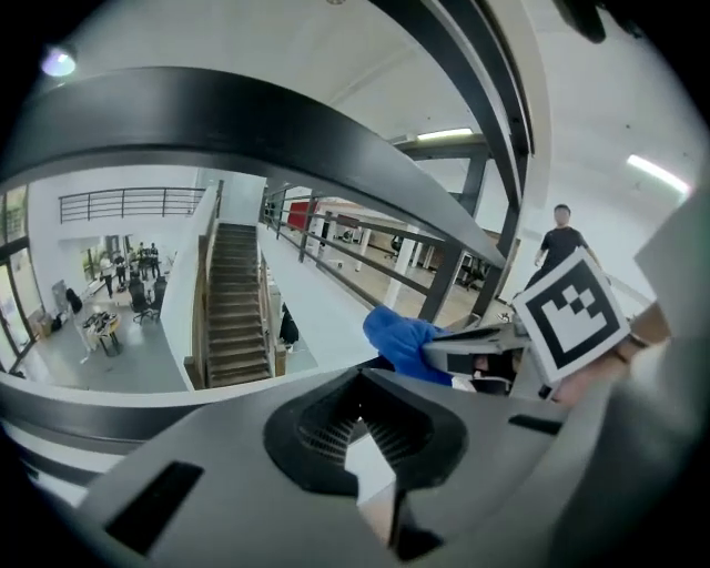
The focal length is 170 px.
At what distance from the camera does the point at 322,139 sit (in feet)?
0.46

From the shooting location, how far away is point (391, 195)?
0.15 metres

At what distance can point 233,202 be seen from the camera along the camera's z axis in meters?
5.28

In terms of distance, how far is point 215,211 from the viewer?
3752mm

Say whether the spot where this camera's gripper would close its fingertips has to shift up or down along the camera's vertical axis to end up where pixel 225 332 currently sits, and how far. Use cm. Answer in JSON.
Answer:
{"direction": "down", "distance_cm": 94.7}

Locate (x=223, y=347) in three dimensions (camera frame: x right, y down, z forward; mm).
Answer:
(-2707, 1273, 2717)

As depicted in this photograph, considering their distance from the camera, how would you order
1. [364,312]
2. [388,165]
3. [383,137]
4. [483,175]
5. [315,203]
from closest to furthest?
1. [388,165]
2. [483,175]
3. [364,312]
4. [315,203]
5. [383,137]

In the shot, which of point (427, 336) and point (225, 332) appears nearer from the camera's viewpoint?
point (427, 336)

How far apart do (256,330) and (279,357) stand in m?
1.31

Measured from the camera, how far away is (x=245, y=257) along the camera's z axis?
4062mm

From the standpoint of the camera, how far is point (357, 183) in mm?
144

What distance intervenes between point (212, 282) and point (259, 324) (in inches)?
61.24

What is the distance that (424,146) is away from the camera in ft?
1.81

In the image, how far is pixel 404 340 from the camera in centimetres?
20.4

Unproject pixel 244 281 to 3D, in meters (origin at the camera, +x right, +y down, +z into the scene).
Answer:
(-2.848, -0.086, 3.733)

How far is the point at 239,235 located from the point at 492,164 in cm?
702.8

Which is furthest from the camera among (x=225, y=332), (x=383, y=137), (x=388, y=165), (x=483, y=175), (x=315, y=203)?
(x=383, y=137)

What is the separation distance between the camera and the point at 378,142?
0.14 metres

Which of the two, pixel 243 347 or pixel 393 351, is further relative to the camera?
pixel 243 347

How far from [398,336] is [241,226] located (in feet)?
19.58

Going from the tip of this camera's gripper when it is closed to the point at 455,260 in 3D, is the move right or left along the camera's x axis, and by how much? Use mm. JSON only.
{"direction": "right", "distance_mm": 317}

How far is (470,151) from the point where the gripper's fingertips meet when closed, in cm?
72.4

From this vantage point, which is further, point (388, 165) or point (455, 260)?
point (455, 260)

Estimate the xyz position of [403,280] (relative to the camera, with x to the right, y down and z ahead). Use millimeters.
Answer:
(187, -19, 682)

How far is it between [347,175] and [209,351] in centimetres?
401.3

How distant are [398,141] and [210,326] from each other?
5803 millimetres

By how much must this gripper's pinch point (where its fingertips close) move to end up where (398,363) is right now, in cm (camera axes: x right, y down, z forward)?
(4.4, 4.7, 8.9)
